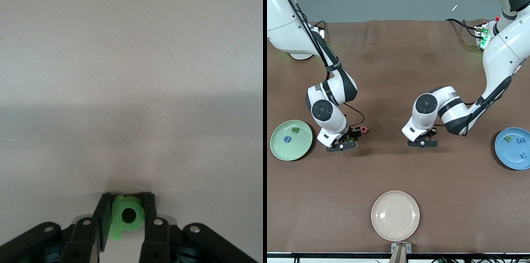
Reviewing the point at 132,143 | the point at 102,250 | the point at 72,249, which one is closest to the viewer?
the point at 72,249

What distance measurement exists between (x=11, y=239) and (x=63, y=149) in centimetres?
8.6

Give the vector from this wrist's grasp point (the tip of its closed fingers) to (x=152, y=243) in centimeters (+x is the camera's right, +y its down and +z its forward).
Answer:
(1.2, -1.5, -7.1)

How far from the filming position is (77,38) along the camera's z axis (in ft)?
0.47

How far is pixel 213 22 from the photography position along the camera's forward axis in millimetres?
134

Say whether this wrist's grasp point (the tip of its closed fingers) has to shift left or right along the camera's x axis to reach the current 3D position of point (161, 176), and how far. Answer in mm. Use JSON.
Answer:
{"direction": "right", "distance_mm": 25}

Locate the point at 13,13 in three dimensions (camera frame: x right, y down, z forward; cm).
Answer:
(-7.7, -7.7, 14.2)

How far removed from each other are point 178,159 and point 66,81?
0.311ft

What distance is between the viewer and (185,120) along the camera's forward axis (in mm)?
146

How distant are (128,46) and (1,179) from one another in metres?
0.13

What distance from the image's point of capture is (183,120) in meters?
0.15

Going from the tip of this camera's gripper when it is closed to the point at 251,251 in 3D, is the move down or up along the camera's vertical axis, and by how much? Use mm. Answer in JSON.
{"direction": "down", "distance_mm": 29}

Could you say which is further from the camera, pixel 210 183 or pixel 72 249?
pixel 210 183

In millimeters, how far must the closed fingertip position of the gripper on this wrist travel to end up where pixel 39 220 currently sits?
68

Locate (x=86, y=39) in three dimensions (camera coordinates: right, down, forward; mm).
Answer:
(-29, -60, 141)

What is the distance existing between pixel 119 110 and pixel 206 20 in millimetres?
82

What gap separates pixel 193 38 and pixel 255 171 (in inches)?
4.07

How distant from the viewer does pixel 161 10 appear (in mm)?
135

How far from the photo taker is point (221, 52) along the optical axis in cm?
13.7

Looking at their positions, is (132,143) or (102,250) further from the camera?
(132,143)

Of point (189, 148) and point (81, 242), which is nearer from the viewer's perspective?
point (81, 242)

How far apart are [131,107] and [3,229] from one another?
0.14m

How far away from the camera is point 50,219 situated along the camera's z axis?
0.540ft

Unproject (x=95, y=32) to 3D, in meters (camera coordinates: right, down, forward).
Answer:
(-0.024, -0.065, 0.140)

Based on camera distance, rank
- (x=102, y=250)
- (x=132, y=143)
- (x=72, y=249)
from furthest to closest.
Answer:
(x=132, y=143), (x=102, y=250), (x=72, y=249)

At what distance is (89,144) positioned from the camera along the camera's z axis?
153 mm

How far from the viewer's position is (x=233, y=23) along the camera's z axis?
13.4 centimetres
